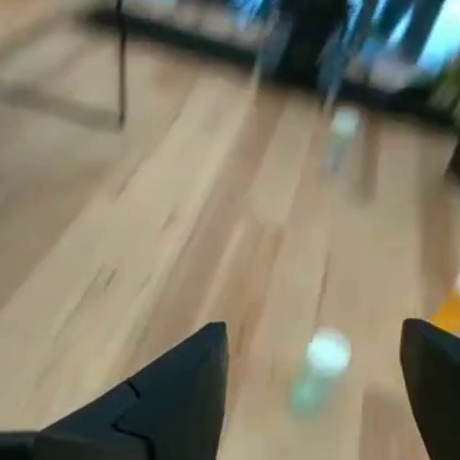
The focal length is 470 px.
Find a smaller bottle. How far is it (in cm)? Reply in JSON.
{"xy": [329, 347], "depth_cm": 28.8}
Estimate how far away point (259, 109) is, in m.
0.605
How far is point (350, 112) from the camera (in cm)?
65.3
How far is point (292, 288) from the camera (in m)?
0.400
